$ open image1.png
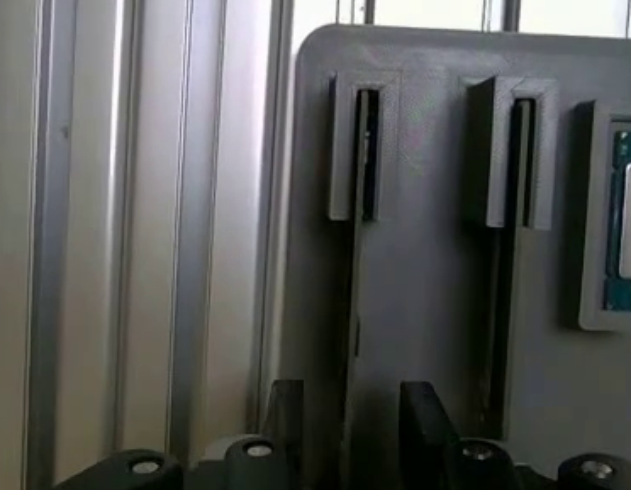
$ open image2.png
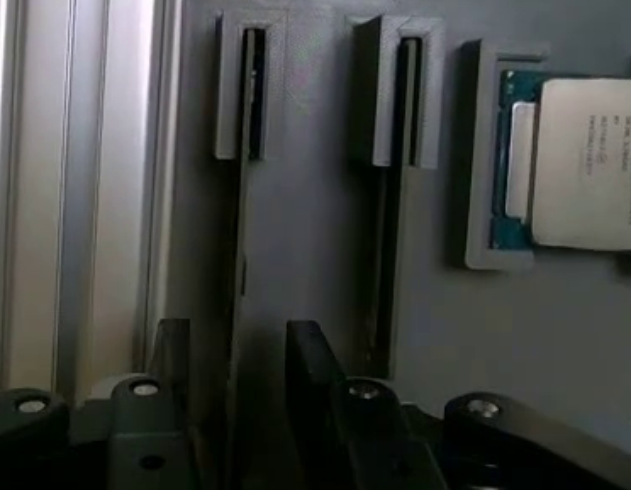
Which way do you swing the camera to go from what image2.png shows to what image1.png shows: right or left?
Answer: left
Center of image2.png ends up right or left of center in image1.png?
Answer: right
